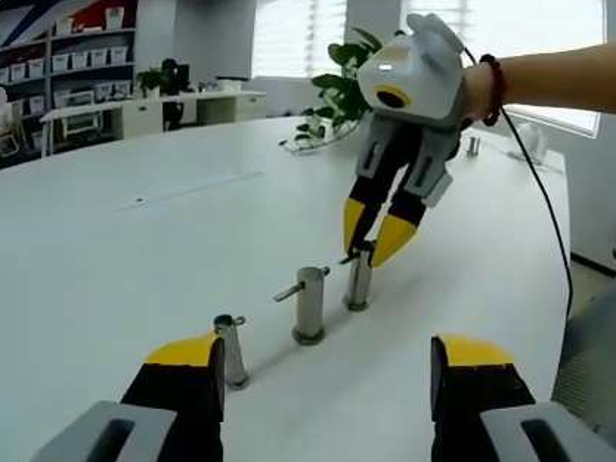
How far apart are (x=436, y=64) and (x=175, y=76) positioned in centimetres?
366.1

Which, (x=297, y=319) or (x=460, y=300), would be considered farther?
(x=460, y=300)

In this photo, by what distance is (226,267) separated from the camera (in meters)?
0.330

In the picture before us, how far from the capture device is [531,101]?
0.212 meters

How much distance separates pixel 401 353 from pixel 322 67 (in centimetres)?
341.0

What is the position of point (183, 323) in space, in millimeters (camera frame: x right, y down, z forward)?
(-108, 83, 250)

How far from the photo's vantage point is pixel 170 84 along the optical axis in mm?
2935

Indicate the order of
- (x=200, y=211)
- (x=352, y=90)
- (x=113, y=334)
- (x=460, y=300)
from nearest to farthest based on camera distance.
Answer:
(x=113, y=334)
(x=460, y=300)
(x=200, y=211)
(x=352, y=90)

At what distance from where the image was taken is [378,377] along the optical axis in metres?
0.213

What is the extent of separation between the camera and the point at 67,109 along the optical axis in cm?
240.5

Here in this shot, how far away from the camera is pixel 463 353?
3.49 inches

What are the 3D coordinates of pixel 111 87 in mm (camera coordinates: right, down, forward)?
(-3112, -2138, 3786)

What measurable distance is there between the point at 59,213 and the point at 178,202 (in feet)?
0.731

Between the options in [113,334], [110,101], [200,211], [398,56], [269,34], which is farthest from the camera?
[269,34]

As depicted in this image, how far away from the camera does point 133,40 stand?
3.711m

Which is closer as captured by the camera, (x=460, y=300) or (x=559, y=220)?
(x=460, y=300)

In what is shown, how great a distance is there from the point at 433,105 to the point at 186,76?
380.6 cm

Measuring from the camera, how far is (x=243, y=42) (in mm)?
3923

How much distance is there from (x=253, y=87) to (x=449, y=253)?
4180 mm

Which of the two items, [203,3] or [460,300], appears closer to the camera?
[460,300]

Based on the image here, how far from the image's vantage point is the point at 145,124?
247.2 centimetres

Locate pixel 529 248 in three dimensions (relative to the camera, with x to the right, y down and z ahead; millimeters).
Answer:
(331, 34, 384)

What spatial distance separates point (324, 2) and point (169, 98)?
197.6cm
